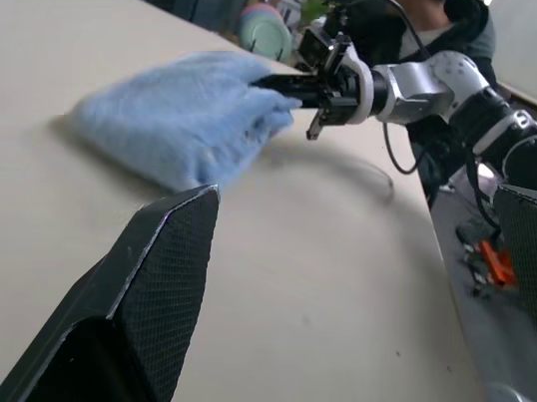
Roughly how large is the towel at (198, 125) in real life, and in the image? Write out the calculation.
True size ~ 11.6 cm
Endpoints: (145, 72), (243, 170)
Size in pixels = sqrt((243 - 145)**2 + (170 - 72)**2) = 139 px
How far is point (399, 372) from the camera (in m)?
0.226
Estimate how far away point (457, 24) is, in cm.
96.4
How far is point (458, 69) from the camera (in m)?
0.418
